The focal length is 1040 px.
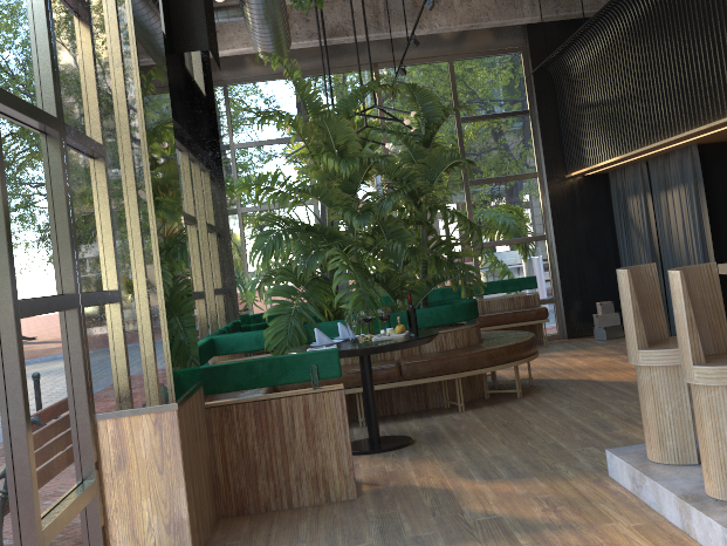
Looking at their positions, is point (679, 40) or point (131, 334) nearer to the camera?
point (131, 334)

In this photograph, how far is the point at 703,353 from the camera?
4.36 meters

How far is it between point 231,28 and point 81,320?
26.2 feet

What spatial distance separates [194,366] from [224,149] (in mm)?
3888

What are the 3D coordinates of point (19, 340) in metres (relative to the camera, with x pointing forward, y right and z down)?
(3.90, -1.26, 0.24)

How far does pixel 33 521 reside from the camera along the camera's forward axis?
12.7 feet

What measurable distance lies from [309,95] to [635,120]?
3.23m

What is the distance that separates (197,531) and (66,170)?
1830 mm

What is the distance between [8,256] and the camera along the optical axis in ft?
12.7

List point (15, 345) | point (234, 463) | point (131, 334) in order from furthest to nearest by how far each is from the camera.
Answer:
point (234, 463), point (131, 334), point (15, 345)

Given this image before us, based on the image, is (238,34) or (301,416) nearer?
(301,416)

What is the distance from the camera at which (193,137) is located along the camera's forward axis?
8.89 meters

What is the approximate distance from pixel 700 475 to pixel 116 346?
2.77m

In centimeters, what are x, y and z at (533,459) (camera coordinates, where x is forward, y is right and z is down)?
(634, 103, 112)

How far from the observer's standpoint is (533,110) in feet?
43.3

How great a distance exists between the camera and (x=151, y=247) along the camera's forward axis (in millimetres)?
4916

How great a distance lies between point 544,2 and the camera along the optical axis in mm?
12375

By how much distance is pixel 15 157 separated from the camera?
4.30m

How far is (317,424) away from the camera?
595 centimetres

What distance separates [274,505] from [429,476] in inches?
37.5

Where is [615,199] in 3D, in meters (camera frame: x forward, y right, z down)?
(12.78, 3.13, -0.91)

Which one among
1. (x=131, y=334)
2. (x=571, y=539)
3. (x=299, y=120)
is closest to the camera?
(x=571, y=539)

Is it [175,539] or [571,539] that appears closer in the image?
[571,539]
